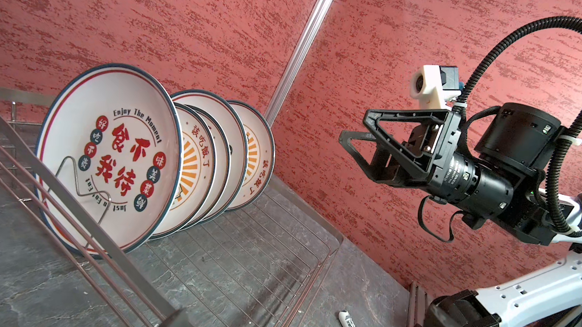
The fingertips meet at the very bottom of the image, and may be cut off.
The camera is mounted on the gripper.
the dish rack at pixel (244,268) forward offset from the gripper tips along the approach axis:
24 cm
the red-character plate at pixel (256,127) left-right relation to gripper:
Left
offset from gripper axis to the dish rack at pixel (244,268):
Left by 10 cm, then down by 21 cm
